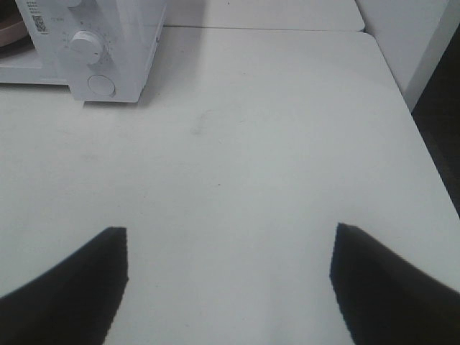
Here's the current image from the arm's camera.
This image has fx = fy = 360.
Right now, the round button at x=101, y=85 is 0.43 metres from the gripper tips.
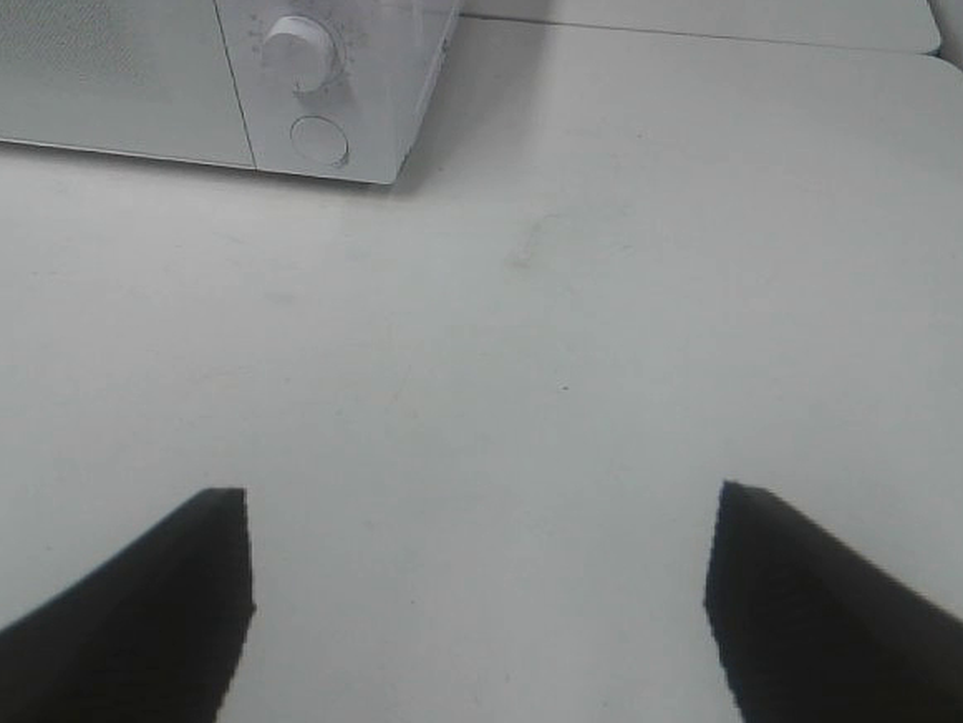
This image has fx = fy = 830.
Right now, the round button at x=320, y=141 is 0.43 metres from the gripper tips.
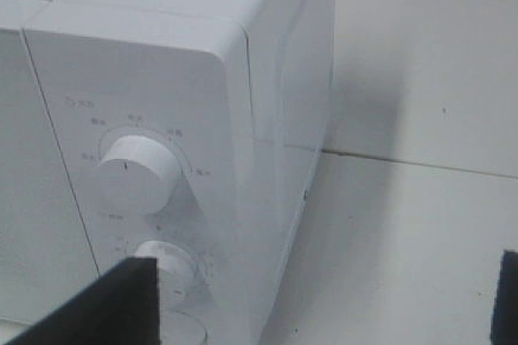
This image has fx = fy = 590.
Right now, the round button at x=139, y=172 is 0.18 metres from the gripper tips.
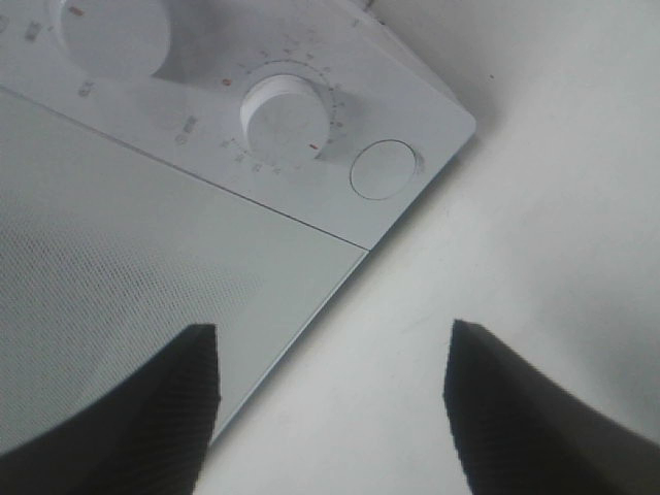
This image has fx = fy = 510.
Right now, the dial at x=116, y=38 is 0.14 metres from the gripper tips.
